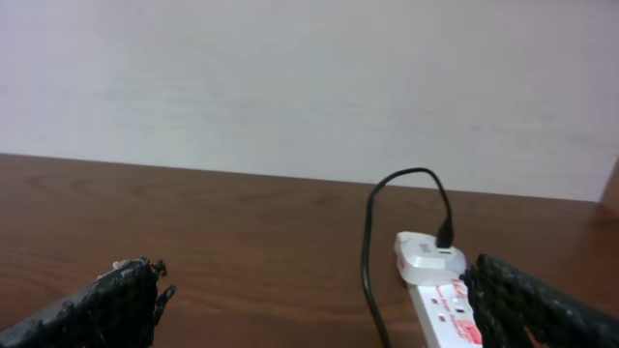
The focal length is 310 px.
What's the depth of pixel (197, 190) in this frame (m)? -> 0.574
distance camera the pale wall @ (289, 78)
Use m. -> 0.570
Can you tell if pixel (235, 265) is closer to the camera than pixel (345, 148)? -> Yep
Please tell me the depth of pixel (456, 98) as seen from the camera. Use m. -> 0.561
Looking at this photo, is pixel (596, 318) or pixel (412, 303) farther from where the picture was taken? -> pixel (412, 303)
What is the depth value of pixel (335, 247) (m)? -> 0.442
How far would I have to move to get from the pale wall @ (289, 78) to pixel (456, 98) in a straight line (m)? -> 0.303
